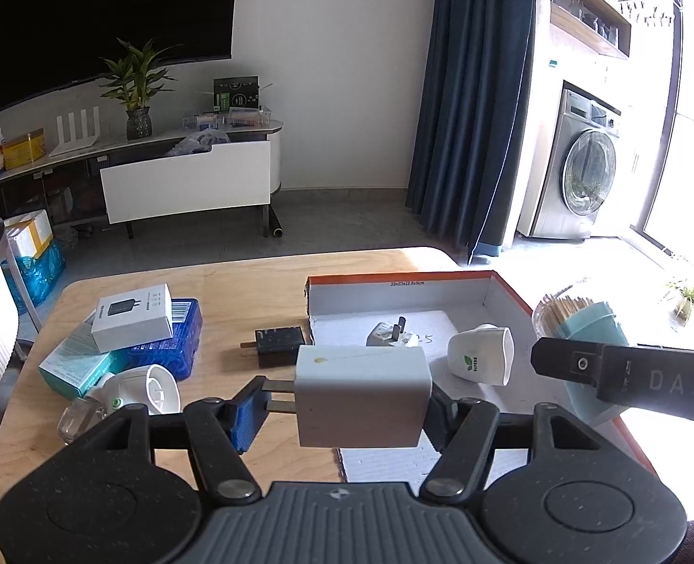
distant one of the orange-rimmed cardboard tray at pixel (486, 282), the small white plug adapter at pixel (389, 334): orange-rimmed cardboard tray
closest between the white charger at pixel (361, 396) and the white cup at pixel (481, 360): white charger
more distant of point (461, 68) / the black charger at pixel (280, 346): point (461, 68)
the white box at pixel (133, 318) z-depth (cm): 25.5
deeper object, the blue box at pixel (173, 341) vs point (175, 133): point (175, 133)
the wooden table at pixel (230, 282) distance from viewpoint (cm): 41.0
